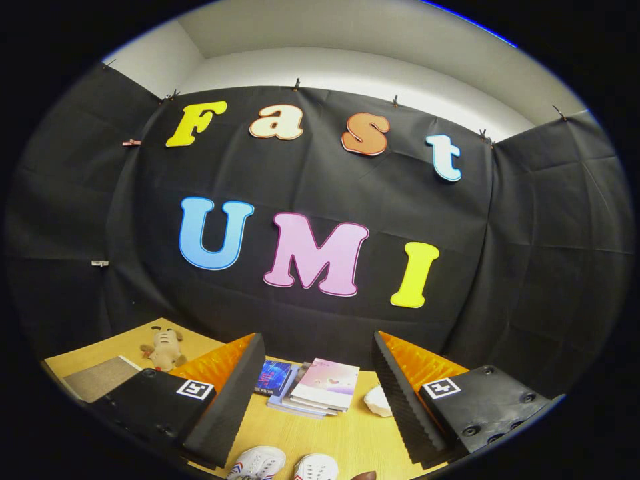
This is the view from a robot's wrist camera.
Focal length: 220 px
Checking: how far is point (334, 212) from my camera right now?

about 82.2 centimeters

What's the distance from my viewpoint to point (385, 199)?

about 82.8 centimeters

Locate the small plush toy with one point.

(164, 349)

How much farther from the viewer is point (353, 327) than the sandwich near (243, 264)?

sandwich not found

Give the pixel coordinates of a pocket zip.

not in the image

